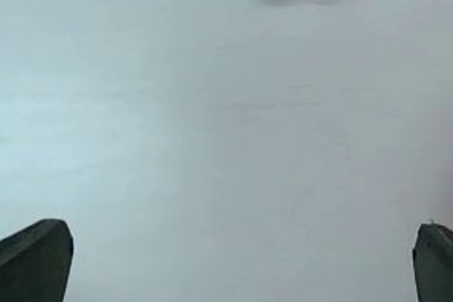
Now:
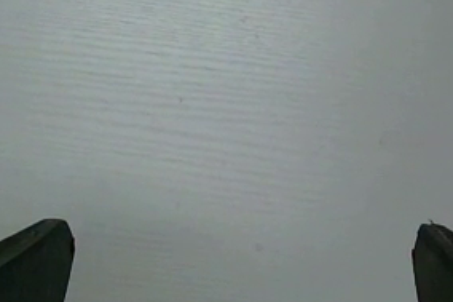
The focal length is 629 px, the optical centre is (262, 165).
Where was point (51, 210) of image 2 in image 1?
out of view
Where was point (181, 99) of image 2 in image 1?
out of view
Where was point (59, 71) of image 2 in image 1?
out of view
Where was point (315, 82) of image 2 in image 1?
out of view
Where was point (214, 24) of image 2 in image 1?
out of view
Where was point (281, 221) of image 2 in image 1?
out of view
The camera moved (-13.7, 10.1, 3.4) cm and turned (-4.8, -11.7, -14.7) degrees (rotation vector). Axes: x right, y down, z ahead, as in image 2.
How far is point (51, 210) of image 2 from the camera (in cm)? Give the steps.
Match in image 1: out of view, so can't triangulate
Depth ≈ 32.8 cm
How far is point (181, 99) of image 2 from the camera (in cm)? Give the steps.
Match in image 1: out of view, so can't triangulate
Depth ≈ 34.6 cm
